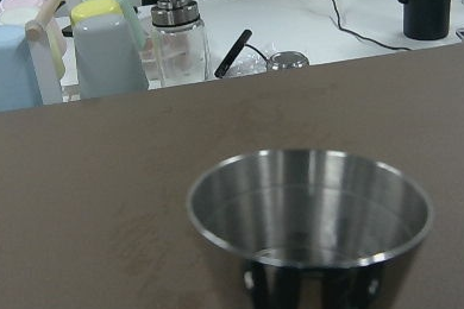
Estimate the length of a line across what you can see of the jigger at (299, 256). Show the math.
Real size ≈ 6.7 cm
Endpoints: (206, 256), (412, 256)
Size in pixels = 412 - 206 = 206 px
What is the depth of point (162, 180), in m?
0.400
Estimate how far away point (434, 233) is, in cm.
32.4
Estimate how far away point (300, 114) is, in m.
0.471
